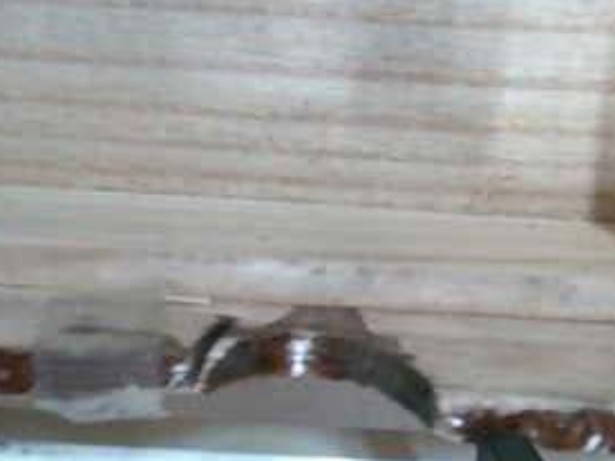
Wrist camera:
Camera distance of the spot at pixel (x=287, y=227) in mm? 186 millimetres
The spot at pixel (x=193, y=368) and the spot at pixel (x=358, y=177): which one is nearer to the camera? the spot at pixel (x=193, y=368)
need distance the spot at pixel (x=287, y=227) to the spot at pixel (x=188, y=113)
Answer in mm. 36 millimetres
The spot at pixel (x=193, y=368) is how far from the spot at pixel (x=226, y=233) in mm? 42 millimetres
Is distance camera to the spot at pixel (x=226, y=233) smaller than 80 millimetres? nope
